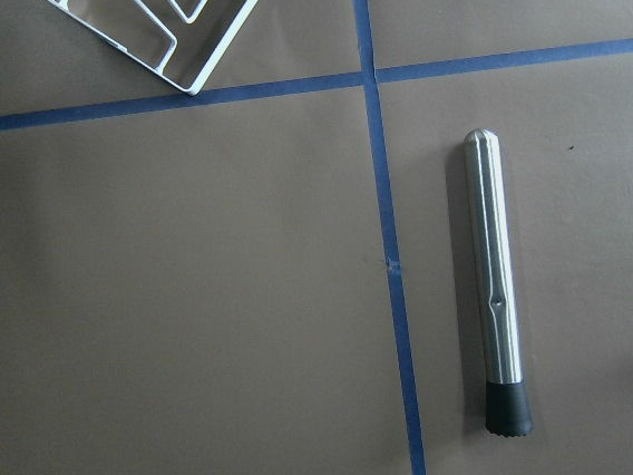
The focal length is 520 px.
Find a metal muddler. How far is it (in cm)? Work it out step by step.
Position in the image: (508, 418)
Endpoints: (486, 131), (510, 436)
Size in the image = sqrt((510 - 486)^2 + (436 - 131)^2) = 306 px
Real size: about 20.8 cm
Distance = focal length * real size / size in the image = 520 * 20.8 / 306 = 35.3 cm
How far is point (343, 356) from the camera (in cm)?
36.6
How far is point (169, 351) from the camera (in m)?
0.362
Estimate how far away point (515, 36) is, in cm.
36.5
